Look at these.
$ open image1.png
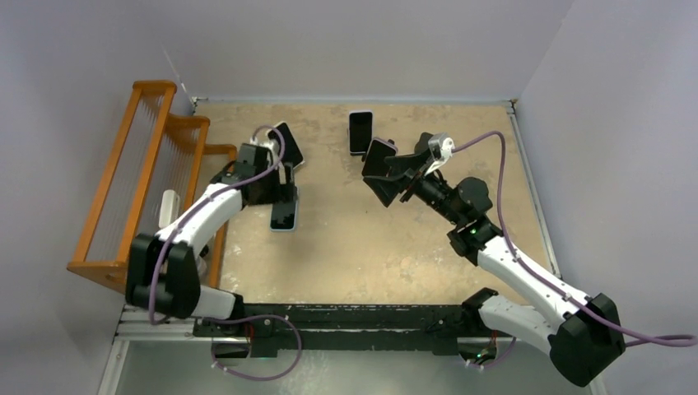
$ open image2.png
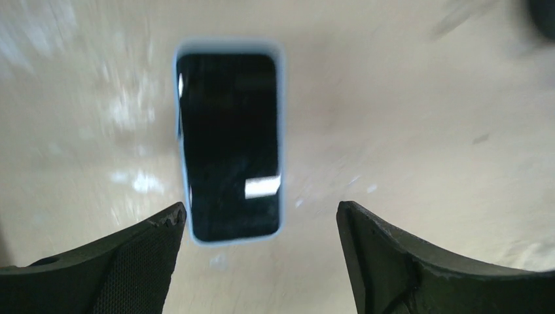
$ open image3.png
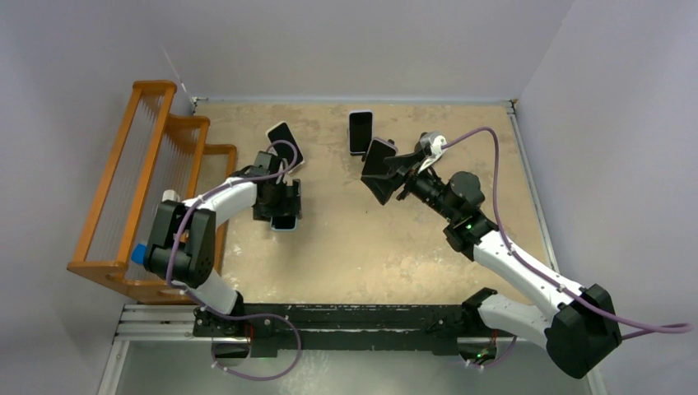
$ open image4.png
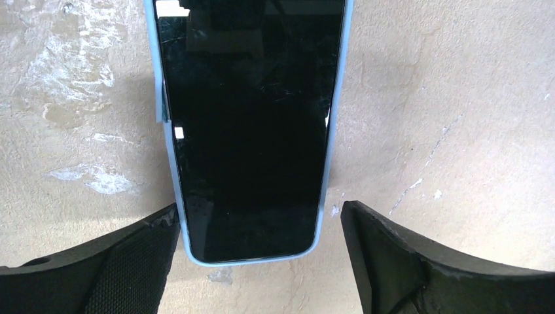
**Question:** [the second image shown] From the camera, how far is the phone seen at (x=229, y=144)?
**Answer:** 203 mm.

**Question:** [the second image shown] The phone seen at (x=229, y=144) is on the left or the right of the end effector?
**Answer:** Left.

